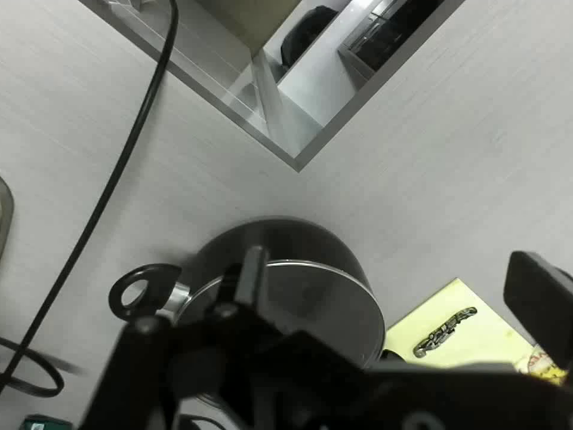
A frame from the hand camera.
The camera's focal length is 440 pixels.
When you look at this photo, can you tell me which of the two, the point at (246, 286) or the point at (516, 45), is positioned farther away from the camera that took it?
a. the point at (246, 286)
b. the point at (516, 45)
b. the point at (516, 45)
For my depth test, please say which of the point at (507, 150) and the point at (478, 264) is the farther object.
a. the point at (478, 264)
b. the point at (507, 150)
a. the point at (478, 264)
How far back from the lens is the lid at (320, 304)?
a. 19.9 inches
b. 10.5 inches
a. 19.9 inches
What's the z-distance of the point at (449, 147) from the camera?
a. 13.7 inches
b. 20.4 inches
b. 20.4 inches
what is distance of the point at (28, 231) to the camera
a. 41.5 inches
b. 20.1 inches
b. 20.1 inches
